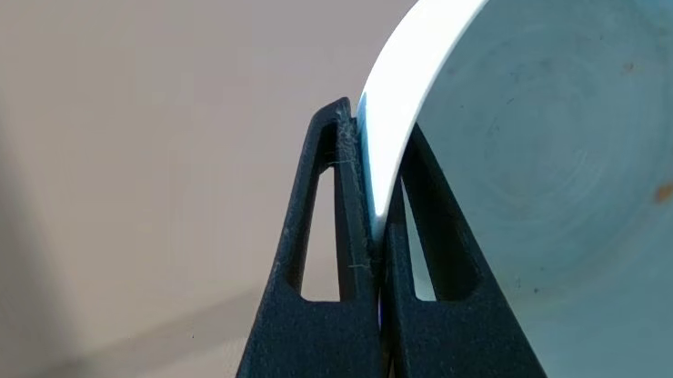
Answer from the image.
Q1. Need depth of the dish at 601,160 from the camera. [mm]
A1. 197 mm

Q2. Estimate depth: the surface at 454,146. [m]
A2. 0.182 m

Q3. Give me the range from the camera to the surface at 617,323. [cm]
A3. 20.1 cm

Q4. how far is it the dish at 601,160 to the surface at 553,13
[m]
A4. 0.055 m

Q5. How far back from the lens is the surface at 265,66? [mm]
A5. 271 mm

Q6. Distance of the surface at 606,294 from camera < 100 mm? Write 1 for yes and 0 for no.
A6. 0

